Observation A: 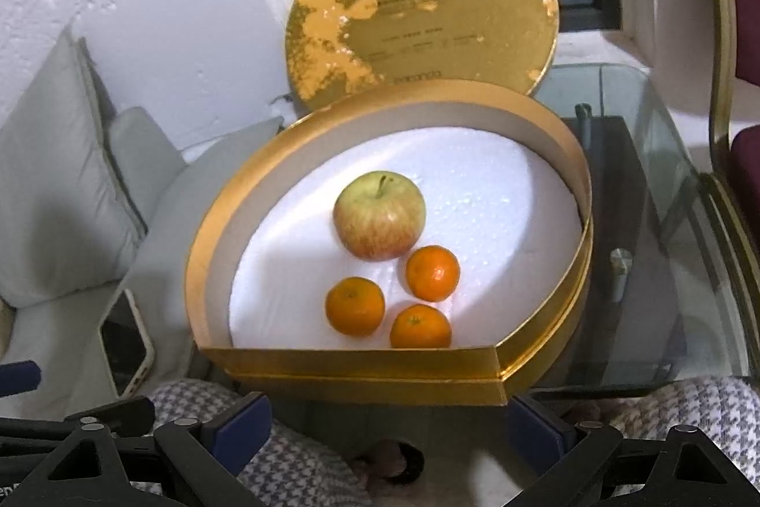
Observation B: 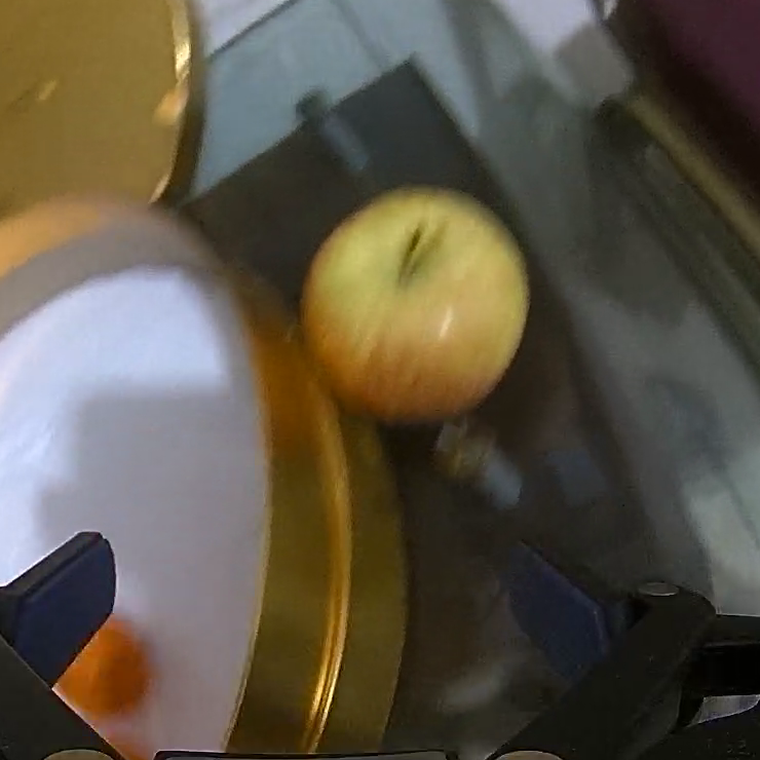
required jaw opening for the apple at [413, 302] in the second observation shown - 8.1 centimeters
